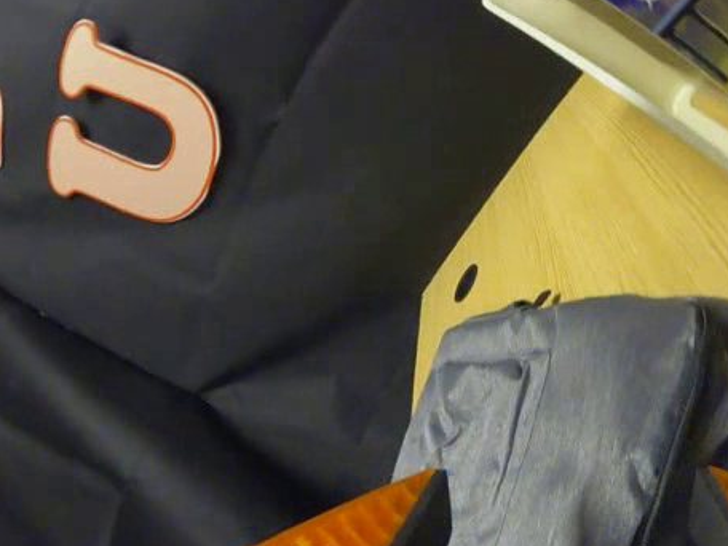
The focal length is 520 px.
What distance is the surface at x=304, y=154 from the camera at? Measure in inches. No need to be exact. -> 27 inches
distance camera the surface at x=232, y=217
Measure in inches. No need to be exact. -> 30 inches
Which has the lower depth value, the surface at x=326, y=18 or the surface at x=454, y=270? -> the surface at x=326, y=18
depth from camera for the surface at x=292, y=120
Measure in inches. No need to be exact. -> 26 inches
